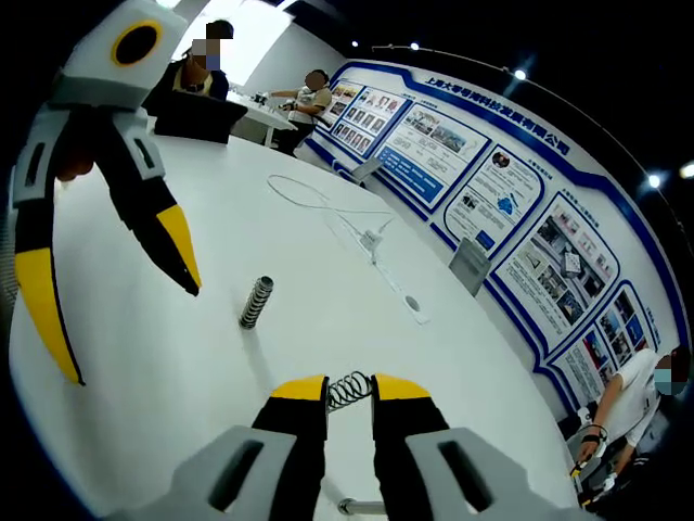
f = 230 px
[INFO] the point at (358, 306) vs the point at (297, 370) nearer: The point at (297, 370)
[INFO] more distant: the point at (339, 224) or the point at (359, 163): The point at (359, 163)
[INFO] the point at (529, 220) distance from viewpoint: 154.2 cm
